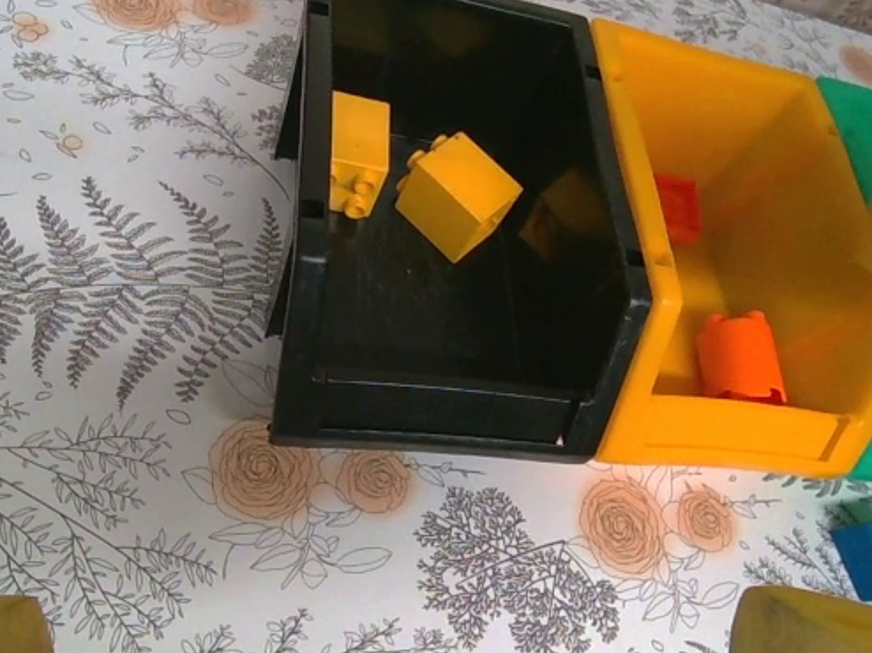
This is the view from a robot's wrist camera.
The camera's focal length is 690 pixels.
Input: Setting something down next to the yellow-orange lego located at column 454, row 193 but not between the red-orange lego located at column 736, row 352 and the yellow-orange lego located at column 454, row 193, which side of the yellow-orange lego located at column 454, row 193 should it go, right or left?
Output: Left.
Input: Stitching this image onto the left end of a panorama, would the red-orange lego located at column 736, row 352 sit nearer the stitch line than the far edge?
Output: Yes.
